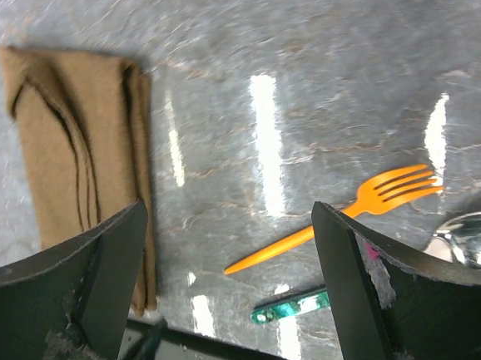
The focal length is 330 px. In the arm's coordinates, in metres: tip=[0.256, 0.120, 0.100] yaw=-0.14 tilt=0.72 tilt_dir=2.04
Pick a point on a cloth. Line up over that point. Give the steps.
Cloth: at (78, 105)
Spot straight below the gripper: (287, 160)
Error right in the picture ≈ -0.186 m
Error up in the picture ≈ 0.031 m
Picture right, in the arm's axes = (cos(yaw), sin(yaw)) = (cos(-0.14), sin(-0.14)) = (0.990, -0.140)
Picture up, in the arm's axes = (-sin(yaw), cos(yaw)) = (0.140, 0.990)
Move = error right × picture right + error up × picture up = -0.186 × (0.990, -0.140) + 0.031 × (0.140, 0.990) = (-0.180, 0.057) m
Target = tip + move = (0.256, 0.120) + (-0.180, 0.057) = (0.076, 0.177) m
Distance to move = √((-0.180)² + 0.057²) = 0.189 m
Lined up before the move (within 0.02 m)? 0.189 ≥ 0.02, so no
